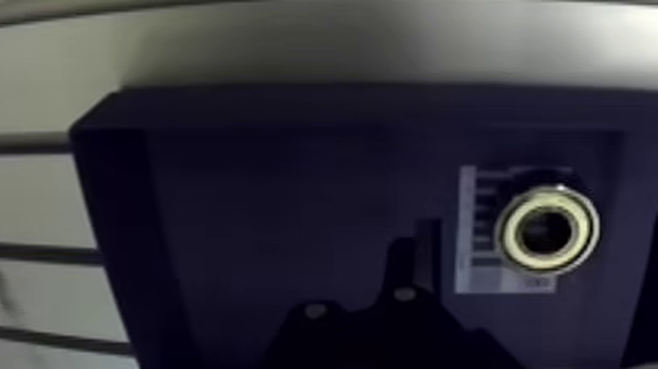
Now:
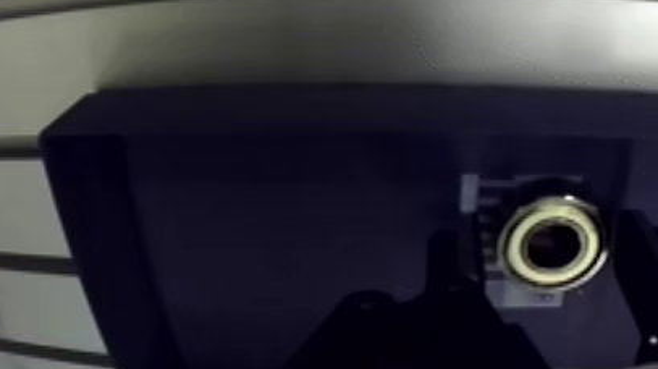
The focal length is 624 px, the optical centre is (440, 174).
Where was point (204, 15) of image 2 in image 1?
[221, 20]
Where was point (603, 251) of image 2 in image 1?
[593, 237]
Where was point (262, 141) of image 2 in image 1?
[275, 136]
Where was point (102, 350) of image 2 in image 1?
[124, 339]
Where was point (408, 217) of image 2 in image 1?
[410, 207]
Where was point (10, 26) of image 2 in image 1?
[36, 29]
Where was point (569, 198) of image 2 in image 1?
[561, 188]
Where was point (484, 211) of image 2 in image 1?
[481, 200]
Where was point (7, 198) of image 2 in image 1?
[30, 192]
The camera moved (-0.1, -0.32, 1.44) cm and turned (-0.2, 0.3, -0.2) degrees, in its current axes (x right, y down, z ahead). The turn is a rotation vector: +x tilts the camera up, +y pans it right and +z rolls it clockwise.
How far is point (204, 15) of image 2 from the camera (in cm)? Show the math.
Same point in image 1: (221, 20)
Lens distortion: too large to triangulate
Depth: about 16.1 cm
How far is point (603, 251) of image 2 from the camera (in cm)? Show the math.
Same point in image 1: (593, 237)
Lens distortion: small
Corrected for the turn = (593, 237) rotated by (0.2, -0.3, 0.2) degrees = (589, 235)
Disparity in y = 235 - 251 = -16 px
Pixels from centre = 235 - 174 = 61 px
Depth = (focal length * move down - pixels from centre * move ahead) / disparity = (624 * (-0.32) - 61 * 1.44) / (-16) = (-199.68 - 87.84) / (-16) = -287.52 / (-16) = 18.0 cm
